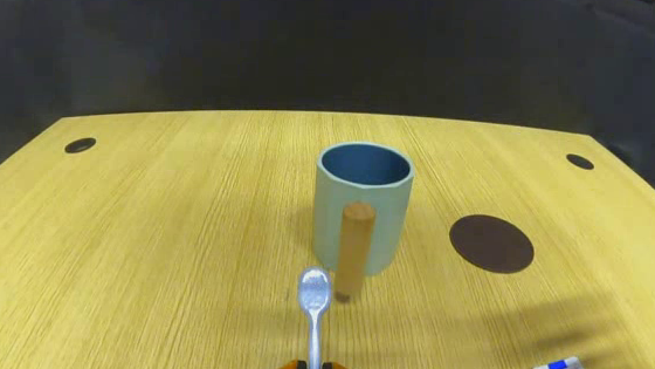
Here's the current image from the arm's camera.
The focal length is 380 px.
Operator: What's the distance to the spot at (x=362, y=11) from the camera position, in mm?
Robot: About 536 mm
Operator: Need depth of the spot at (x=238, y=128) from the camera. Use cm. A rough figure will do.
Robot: About 61 cm
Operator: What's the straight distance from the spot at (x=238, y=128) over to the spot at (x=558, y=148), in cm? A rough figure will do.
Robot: About 59 cm
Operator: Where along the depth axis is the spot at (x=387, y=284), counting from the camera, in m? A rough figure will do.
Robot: About 0.32 m
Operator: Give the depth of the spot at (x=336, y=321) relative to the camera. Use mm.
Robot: About 285 mm
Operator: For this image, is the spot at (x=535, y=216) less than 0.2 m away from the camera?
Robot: No
